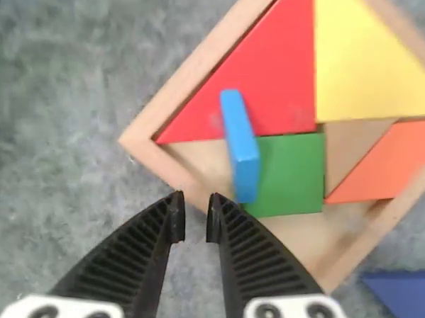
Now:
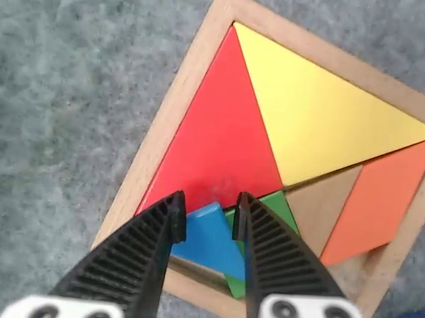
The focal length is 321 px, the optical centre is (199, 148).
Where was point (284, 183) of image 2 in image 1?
[319, 120]
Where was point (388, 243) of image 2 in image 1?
[392, 198]
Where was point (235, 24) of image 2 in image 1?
out of view
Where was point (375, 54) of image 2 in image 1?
[424, 26]
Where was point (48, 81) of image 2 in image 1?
out of view
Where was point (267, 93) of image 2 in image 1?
[328, 30]
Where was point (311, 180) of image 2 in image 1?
[343, 125]
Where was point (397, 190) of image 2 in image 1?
[414, 152]
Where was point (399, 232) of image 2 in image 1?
[405, 191]
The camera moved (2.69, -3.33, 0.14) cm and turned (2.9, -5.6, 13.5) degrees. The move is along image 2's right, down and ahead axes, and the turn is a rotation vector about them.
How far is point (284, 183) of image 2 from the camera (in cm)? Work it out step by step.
Same point in image 1: (319, 120)
Lens distortion: small
Without the rotation = (319, 120) rotated by (-2.9, 5.6, -13.5) degrees = (347, 103)
Parallax in y = 103 − 183 = -80 px
Pixels from centre = 103 − 148 = -45 px
Depth = (focal length × move down − pixels from centre × move ahead) ÷ parallax = (321 × (-3.33) − (-45) × 0.14) ÷ (-80) = (-1068.93 − (-6.3)) ÷ (-80) = -1062.63 ÷ (-80) = 13.3 cm
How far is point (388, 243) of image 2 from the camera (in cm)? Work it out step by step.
Same point in image 1: (392, 198)
Lens distortion: small
Without the rotation = (392, 198) rotated by (-2.9, 5.6, -13.5) degrees = (448, 165)
Parallax in y = 165 − 243 = -78 px
Pixels from centre = 165 − 148 = 17 px
Depth = (focal length × move down − pixels from centre × move ahead) ÷ parallax = (321 × (-3.33) − 17 × 0.14) ÷ (-78) = (-1068.93 − 2.38) ÷ (-78) = -1071.31 ÷ (-78) = 13.7 cm
